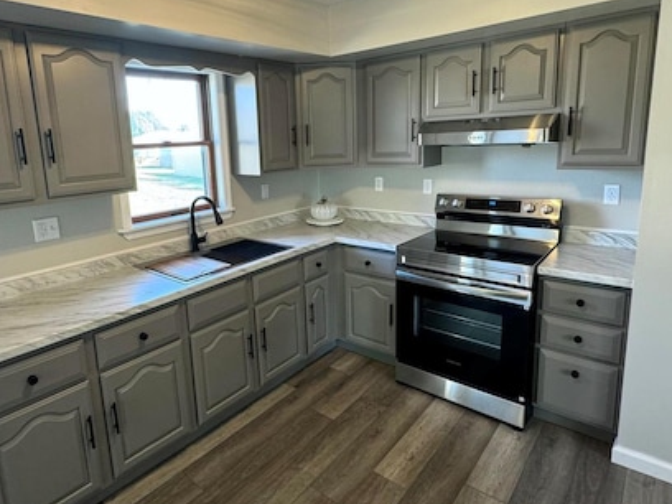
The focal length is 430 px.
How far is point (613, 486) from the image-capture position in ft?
7.18

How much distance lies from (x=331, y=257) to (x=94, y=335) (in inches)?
65.1

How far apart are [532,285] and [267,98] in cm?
192

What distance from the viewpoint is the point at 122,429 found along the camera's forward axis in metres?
1.94

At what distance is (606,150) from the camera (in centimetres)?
232

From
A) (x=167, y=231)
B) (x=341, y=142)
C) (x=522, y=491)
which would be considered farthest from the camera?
(x=341, y=142)

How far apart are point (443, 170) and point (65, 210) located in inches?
94.5

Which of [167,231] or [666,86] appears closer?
[666,86]

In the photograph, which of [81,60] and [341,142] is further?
[341,142]

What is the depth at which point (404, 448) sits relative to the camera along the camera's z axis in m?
2.37

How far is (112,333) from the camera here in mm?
1807

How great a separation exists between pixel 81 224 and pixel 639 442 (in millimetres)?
2911

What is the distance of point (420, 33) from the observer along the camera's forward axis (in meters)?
2.46

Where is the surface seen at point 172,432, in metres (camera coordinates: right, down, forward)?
(-0.83, 0.88, 2.16)

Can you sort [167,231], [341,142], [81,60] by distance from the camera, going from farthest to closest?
1. [341,142]
2. [167,231]
3. [81,60]

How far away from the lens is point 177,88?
259 cm

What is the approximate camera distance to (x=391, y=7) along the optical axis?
2522mm

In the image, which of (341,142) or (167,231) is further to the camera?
(341,142)

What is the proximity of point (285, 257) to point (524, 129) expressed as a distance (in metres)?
1.50

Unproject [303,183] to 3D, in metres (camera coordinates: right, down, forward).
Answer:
(-0.29, -0.58, 3.53)

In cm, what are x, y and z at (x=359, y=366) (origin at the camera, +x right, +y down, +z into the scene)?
(14, 77, 311)

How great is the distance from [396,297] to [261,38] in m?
1.75

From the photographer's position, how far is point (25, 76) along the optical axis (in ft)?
5.31
